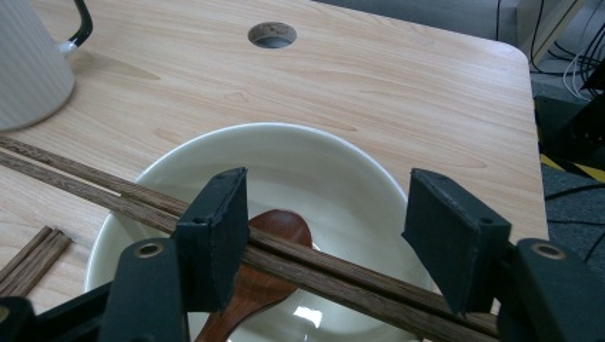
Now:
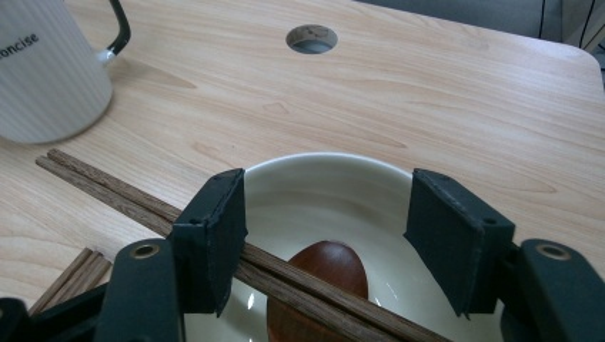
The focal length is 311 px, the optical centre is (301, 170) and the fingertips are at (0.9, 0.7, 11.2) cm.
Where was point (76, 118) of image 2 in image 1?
[37, 108]
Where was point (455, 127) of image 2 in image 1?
[402, 113]
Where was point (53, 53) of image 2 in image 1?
[16, 46]
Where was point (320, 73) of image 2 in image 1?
[279, 65]
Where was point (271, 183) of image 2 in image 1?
[224, 158]
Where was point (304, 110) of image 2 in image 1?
[263, 99]
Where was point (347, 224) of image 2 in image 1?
[295, 192]
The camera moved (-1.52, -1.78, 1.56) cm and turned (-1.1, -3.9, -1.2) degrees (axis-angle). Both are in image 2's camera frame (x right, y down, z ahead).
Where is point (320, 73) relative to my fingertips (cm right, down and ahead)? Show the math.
In image 1: (279, 65)
Lens distortion: small
With the camera's turn undone = (279, 65) rotated by (1.1, 3.9, 1.2) degrees = (302, 58)
Disparity in x = 302 - 320 = -18 px
Pixels from centre = 302 - 301 = 1 px
Depth = (focal length * move right - pixels from centre * move ahead) / disparity = (311 * (-1.52) - 1 * 1.56) / (-18) = (-472.72 - 1.56) / (-18) = -474.28 / (-18) = 26.3 cm
Right of the camera = (x - centre x) * depth / focal length = (320 - 301) * 26.3 / 311 = 1.6 cm
Down from the camera = (y - centre y) * depth / focal length = (73 - 170) * 26.3 / 311 = -8.2 cm
Offset = (right, down, depth) - fingertips = (1.6, -8.2, 26.3) - (0.9, 0.7, 11.2) = (0.7, -8.9, 15.1) cm
If I closed now, would that point be between the fingertips? no
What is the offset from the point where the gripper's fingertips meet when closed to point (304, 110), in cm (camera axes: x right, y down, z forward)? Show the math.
In image 1: (263, 99)
Lens distortion: small
With the camera's turn undone = (263, 99) rotated by (1.1, 3.9, 1.2) degrees = (286, 93)
Disparity in x = 286 - 304 = -18 px
Pixels from centre = 286 - 301 = -15 px
Depth = (focal length * move right - pixels from centre * move ahead) / disparity = (311 * (-1.52) - (-15) * 1.56) / (-18) = (-472.72 - (-23.4)) / (-18) = -449.32 / (-18) = 25.0 cm
Right of the camera = (x - centre x) * depth / focal length = (304 - 301) * 25.0 / 311 = 0.2 cm
Down from the camera = (y - centre y) * depth / focal length = (110 - 170) * 25.0 / 311 = -4.8 cm
Offset = (right, down, depth) - fingertips = (0.2, -4.8, 25.0) - (0.9, 0.7, 11.2) = (-0.7, -5.5, 13.8) cm
If I closed now, would that point be between the fingertips? no
